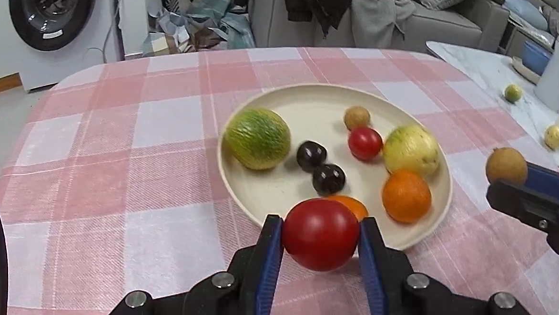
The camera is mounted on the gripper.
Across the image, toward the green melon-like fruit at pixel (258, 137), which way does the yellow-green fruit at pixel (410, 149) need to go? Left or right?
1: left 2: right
1
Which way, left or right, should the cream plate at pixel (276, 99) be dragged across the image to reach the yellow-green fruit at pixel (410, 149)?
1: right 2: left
1
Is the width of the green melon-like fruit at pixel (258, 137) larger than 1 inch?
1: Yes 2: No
1
